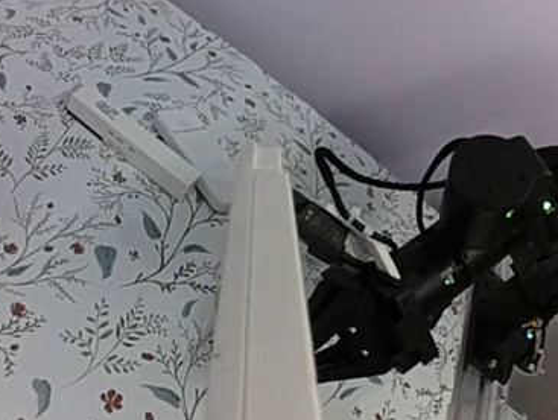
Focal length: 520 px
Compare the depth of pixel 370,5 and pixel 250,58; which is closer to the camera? pixel 370,5
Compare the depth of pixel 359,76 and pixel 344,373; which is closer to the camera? pixel 344,373
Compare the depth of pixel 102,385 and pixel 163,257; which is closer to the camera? pixel 102,385
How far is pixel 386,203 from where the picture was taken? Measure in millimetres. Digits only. 699
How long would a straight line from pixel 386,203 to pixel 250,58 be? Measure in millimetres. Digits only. 333
